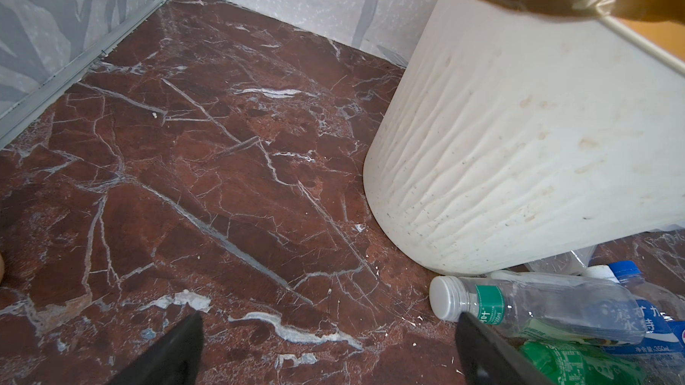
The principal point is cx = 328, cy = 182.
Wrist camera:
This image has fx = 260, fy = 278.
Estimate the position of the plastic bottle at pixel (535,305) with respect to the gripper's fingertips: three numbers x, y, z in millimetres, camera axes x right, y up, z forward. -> (205, -61, 157)
